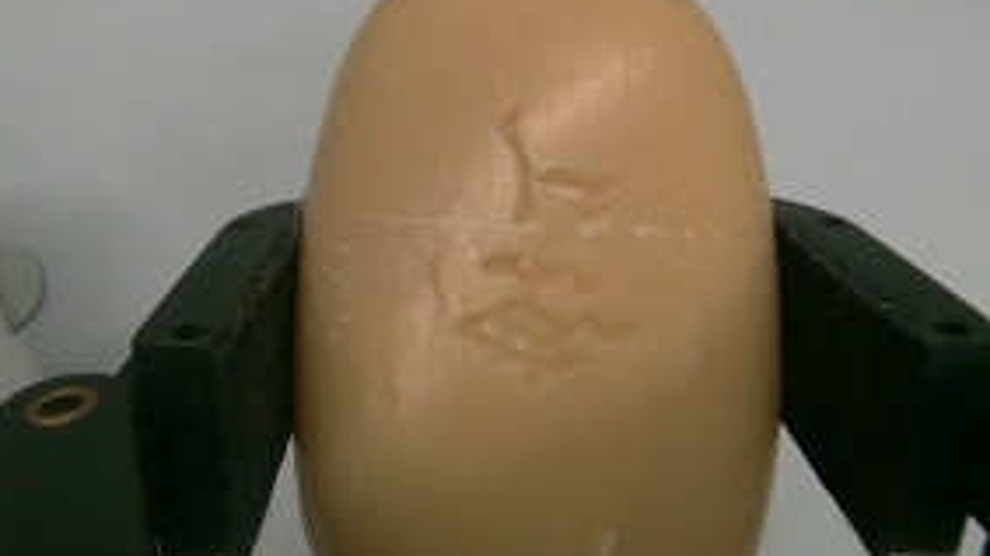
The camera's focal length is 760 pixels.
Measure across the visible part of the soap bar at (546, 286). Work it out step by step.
Physical size: about 5.3 cm
Endpoints: (302, 286), (774, 286)
Apparent size = 774 - 302 = 472 px
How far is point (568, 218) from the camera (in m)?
0.08
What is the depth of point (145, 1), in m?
0.24
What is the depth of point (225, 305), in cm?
7.3
